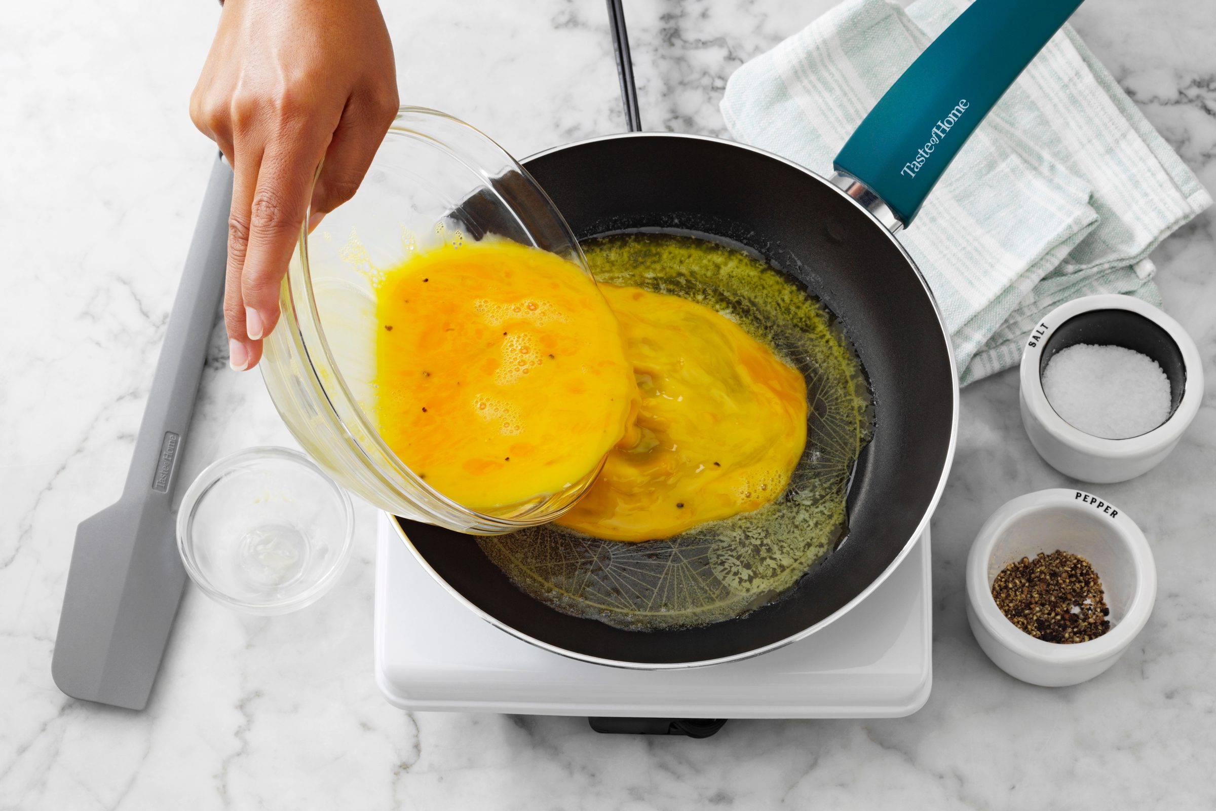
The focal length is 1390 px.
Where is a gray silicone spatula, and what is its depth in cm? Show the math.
Pixel: (144, 513)
Edge pixels: (95, 698), (226, 168)
Apparent span = √((226 − 95)² + (698 − 168)²) = 546 px
True span ≈ 28.2 cm
Distance from the camera = focal length × true span / apparent span = 1390 × 28.2 / 546 = 71.8 cm
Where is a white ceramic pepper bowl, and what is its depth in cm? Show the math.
Pixel: (1047, 537)
Edge pixels: (1018, 677), (1098, 498)
Apparent span = √((1098 − 1018)² + (677 − 498)²) = 196 px
True span ≈ 9.5 cm
Distance from the camera = focal length × true span / apparent span = 1390 × 9.5 / 196 = 67.4 cm
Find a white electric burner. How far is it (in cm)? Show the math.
Pixel: (734, 690)
Edge pixels: (380, 651), (929, 665)
Apparent span = √((929 − 380)² + (665 − 651)²) = 549 px
True span ≈ 25.1 cm
Distance from the camera = focal length × true span / apparent span = 1390 × 25.1 / 549 = 63.6 cm
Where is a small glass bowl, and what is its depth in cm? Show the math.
Pixel: (341, 304)
Edge pixels: (355, 494), (443, 114)
Apparent span = √((443 − 355)² + (494 − 114)²) = 390 px
True span ≈ 16.7 cm
Distance from the camera = focal length × true span / apparent span = 1390 × 16.7 / 390 = 59.5 cm
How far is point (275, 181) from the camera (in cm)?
52.1
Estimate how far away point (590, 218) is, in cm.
71.2
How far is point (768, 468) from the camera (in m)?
0.666
